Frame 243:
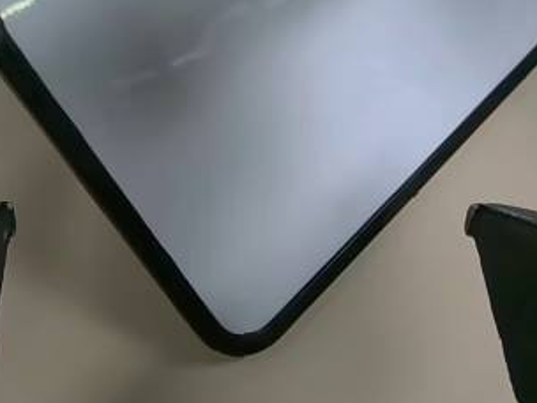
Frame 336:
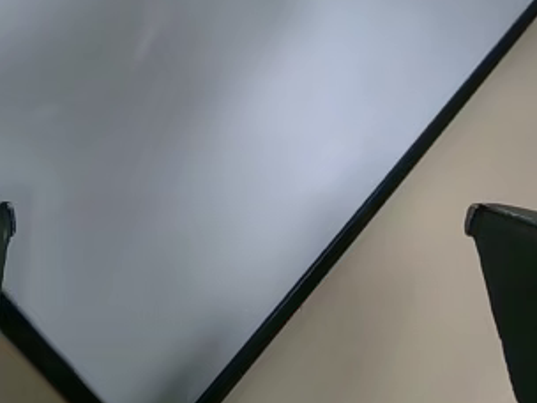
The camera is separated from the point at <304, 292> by 0.15 metres.
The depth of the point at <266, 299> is 0.14 metres.
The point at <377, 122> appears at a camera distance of 0.16 metres.
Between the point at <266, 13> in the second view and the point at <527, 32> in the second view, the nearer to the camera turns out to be the point at <266, 13> in the second view.
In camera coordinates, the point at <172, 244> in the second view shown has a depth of 0.13 metres.
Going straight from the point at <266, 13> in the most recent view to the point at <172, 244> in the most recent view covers 0.05 metres.
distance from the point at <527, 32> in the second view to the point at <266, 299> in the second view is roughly 0.12 metres
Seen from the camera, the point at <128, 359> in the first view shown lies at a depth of 0.13 metres.
